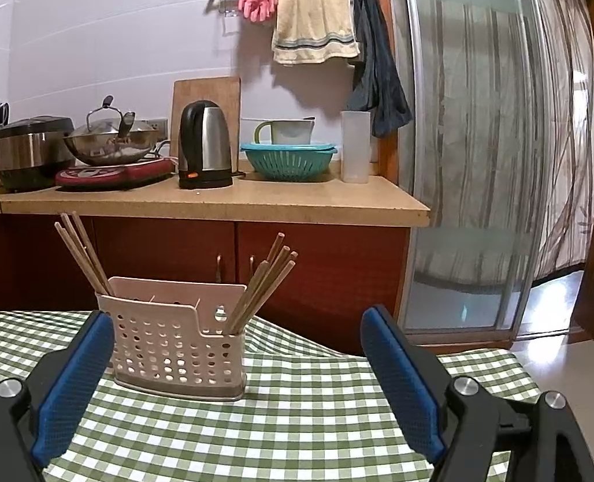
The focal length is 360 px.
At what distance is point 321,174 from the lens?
1186 mm

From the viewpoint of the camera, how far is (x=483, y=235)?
1.578 m

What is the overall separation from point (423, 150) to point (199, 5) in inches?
40.96

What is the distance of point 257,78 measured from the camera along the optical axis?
46.65 inches

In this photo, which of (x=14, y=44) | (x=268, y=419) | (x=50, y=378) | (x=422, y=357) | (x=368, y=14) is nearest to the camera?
(x=50, y=378)

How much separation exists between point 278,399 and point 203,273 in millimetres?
420

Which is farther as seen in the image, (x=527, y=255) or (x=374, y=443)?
(x=527, y=255)

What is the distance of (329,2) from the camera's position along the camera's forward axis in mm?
1005

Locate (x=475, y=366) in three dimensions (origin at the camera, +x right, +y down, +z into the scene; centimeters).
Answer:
(29.5, 20.2, 49.8)

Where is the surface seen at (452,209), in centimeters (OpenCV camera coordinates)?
(74.0, -13.5, 156.1)

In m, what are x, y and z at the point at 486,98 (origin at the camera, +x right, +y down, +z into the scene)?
(0.921, -0.636, 1.404)

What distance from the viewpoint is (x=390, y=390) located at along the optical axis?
99 millimetres

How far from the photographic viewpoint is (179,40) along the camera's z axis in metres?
1.146

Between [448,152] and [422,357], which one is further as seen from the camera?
[448,152]

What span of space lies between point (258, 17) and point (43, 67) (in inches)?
41.28

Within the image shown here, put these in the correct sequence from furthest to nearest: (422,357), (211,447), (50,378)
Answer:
1. (211,447)
2. (422,357)
3. (50,378)

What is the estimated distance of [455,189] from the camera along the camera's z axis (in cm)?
153.4

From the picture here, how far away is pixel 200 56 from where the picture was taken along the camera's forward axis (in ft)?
3.820

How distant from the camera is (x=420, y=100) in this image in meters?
1.254

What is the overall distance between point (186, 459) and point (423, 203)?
1.474 m

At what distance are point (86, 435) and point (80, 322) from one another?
1.032 ft

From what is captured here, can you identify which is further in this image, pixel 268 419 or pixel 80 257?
pixel 268 419

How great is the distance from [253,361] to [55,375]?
18.39 inches
